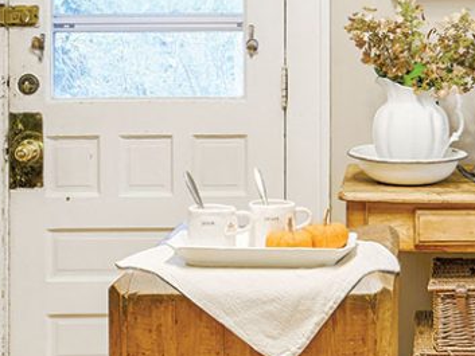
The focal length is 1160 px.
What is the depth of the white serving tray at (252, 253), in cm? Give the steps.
Edge pixels: (172, 251), (352, 252)
Physical size ≈ 29.8 cm
Apparent size = √((352 - 172)² + (252 - 251)²) = 180 px
Depth = focal length × physical size / apparent size = 1160 × 29.8 / 180 = 192.0 cm
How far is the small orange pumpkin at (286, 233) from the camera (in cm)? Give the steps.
Edge pixels: (265, 237), (312, 237)
Physical size ≈ 7.9 cm
Apparent size = 312 - 265 = 47 px
Depth = focal length × physical size / apparent size = 1160 × 7.9 / 47 = 195.0 cm
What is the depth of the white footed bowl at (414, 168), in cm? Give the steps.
Edge pixels: (348, 154), (465, 158)
Physical size ≈ 31.7 cm
Apparent size = √((465 - 348)² + (158 - 154)²) = 117 px
Depth = focal length × physical size / apparent size = 1160 × 31.7 / 117 = 314.3 cm
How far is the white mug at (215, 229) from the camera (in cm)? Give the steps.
Edge pixels: (186, 226), (251, 226)
Physical size ≈ 10.9 cm
Apparent size = 251 - 186 = 65 px
Depth = focal length × physical size / apparent size = 1160 × 10.9 / 65 = 194.5 cm
